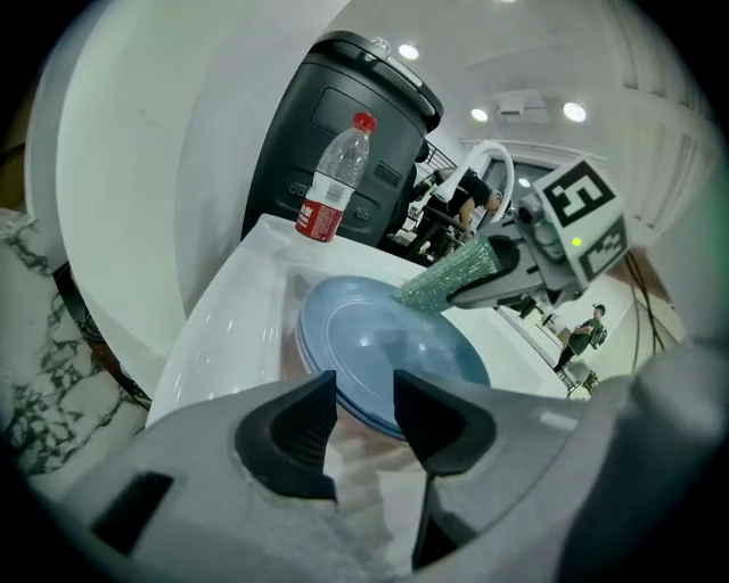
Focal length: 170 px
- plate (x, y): (x=387, y=343)
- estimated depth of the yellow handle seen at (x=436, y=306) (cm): No yellow handle visible
